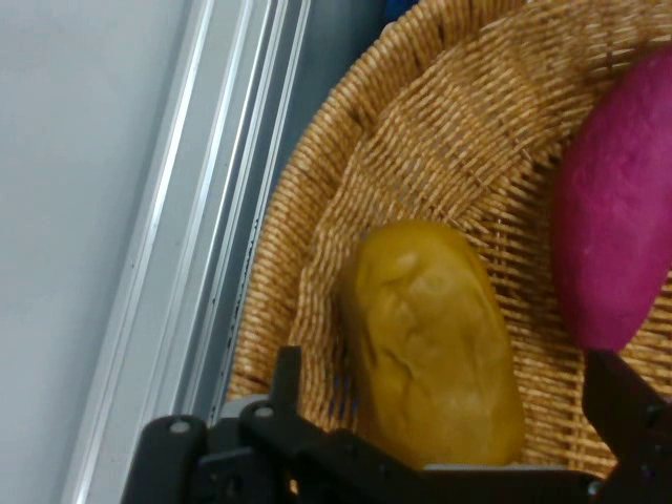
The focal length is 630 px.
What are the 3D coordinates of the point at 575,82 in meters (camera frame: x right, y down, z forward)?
(0.090, -0.064, 0.241)

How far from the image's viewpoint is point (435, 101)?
238 mm

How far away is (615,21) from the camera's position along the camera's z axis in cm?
23.1

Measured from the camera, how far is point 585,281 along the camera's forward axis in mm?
211

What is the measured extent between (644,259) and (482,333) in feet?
0.188

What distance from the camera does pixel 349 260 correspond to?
0.222m

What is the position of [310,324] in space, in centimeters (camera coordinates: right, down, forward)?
(-1.0, 2.7, 23.1)

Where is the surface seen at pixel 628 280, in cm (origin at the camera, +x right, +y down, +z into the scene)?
(9.4, 1.0, 20.7)

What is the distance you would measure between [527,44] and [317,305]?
0.123 meters

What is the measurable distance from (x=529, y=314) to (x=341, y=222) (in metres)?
0.080

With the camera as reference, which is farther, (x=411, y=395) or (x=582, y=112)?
(x=582, y=112)

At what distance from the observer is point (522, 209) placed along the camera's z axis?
247mm

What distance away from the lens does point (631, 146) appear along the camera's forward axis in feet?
0.671

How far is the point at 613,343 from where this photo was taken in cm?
21.4

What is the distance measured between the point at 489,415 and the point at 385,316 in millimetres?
43

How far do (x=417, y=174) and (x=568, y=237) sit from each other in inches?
2.38

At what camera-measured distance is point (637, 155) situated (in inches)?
8.01

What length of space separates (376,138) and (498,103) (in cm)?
5.0

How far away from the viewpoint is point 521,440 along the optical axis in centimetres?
20.2
